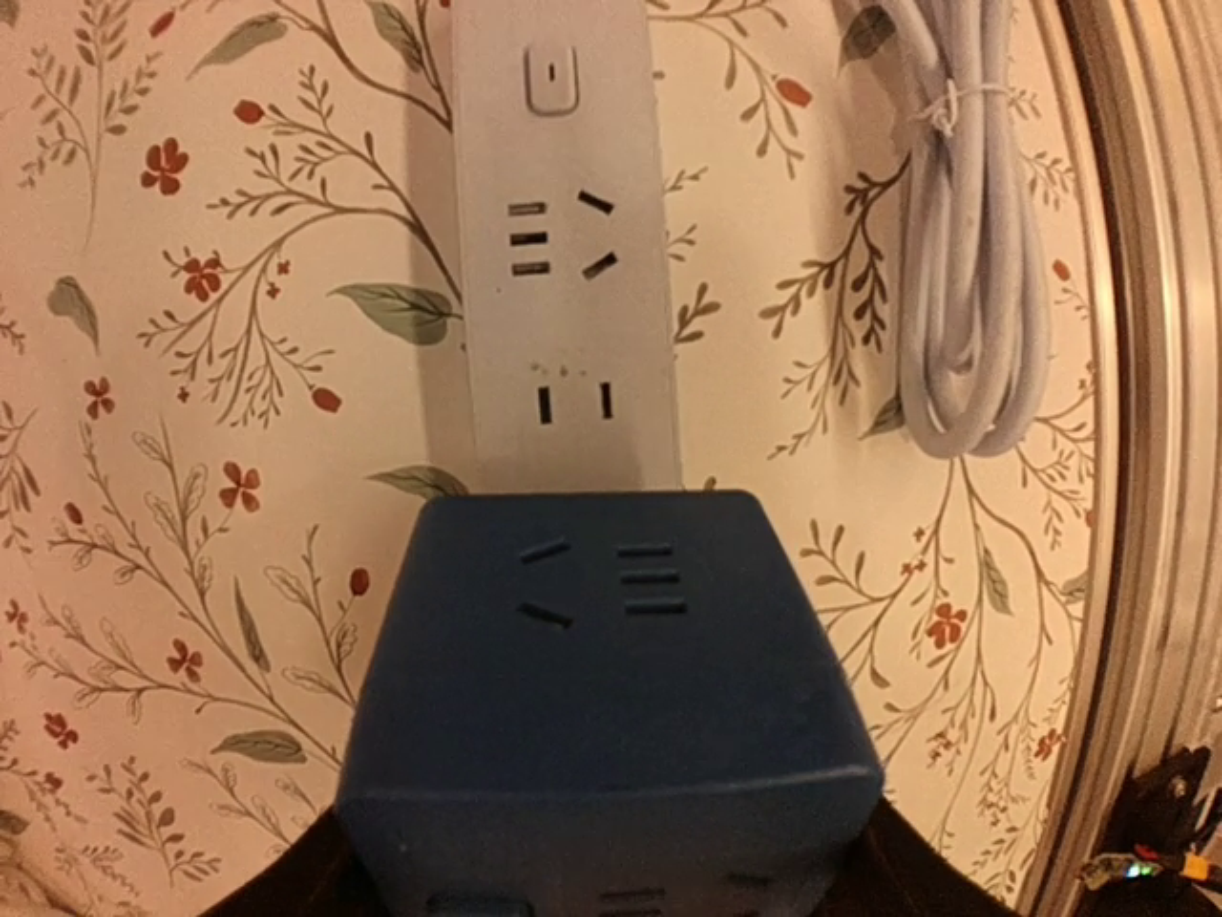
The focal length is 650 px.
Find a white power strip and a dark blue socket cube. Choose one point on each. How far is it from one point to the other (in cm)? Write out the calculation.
White power strip: at (562, 220), depth ≈ 12.9 cm
Dark blue socket cube: at (608, 725), depth ≈ 6.4 cm
Offset across the image ≈ 7.7 cm
Depth offset = 12.9 - 6.4 = 6.5 cm
Distance = √(offset across the image² + depth offset²) = √(7.7² + 6.5²) = 10.1 cm
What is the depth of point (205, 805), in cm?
17.3
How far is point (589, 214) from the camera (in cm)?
12.9
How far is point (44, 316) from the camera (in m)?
0.14
